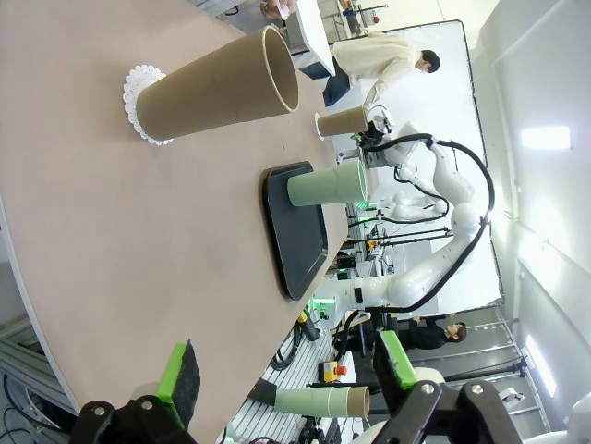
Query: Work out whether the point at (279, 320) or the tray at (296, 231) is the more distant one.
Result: the tray at (296, 231)
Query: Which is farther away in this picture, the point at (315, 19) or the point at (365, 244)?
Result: the point at (365, 244)
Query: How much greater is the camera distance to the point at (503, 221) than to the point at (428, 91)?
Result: 0.72 m
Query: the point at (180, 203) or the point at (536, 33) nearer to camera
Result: the point at (180, 203)
